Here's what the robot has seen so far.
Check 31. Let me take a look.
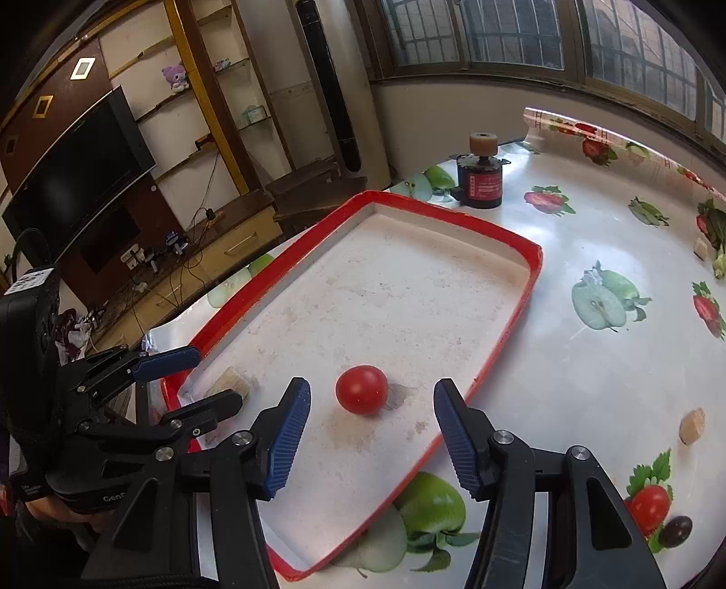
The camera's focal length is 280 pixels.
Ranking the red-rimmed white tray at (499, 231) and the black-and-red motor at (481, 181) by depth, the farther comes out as the black-and-red motor.
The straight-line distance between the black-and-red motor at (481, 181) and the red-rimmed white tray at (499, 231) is 10cm.
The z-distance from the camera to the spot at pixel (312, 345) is 22cm.
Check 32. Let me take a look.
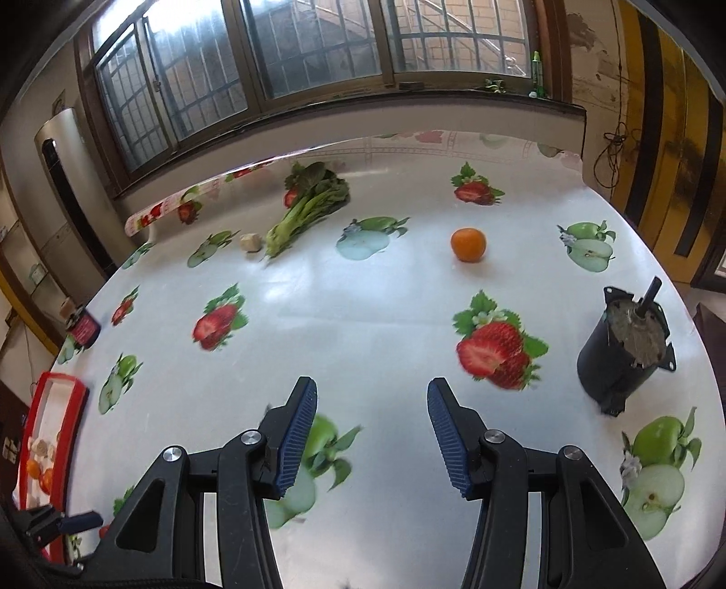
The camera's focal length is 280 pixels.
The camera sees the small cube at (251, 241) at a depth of 33cm.
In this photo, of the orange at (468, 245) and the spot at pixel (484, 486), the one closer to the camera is the spot at pixel (484, 486).
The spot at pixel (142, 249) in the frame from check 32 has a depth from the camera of 47cm.
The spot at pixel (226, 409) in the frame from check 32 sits 20cm from the camera.
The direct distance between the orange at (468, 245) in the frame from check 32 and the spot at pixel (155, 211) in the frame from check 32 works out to 54cm.
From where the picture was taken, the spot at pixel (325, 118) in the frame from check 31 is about 156cm away.
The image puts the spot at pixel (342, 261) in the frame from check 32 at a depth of 29cm.
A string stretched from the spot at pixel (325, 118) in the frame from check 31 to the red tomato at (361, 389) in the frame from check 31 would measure 198cm.
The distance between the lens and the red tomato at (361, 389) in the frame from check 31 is 16cm.
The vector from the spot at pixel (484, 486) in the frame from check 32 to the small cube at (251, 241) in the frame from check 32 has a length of 36cm.
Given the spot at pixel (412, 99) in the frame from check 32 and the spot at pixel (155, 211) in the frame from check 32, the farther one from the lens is the spot at pixel (412, 99) in the frame from check 32.
